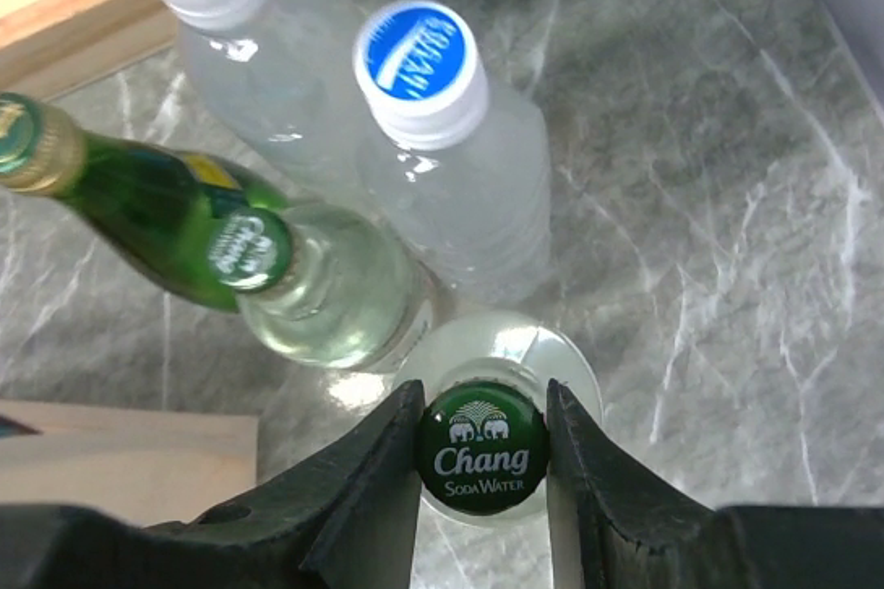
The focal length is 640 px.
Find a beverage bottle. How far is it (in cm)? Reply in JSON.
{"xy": [453, 158], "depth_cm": 17.6}
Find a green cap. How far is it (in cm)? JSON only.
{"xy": [489, 422], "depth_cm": 12.1}
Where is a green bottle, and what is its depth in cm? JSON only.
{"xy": [150, 198], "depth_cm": 22.4}
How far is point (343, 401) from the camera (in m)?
0.355
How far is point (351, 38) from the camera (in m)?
0.208
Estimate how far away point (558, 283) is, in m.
0.354
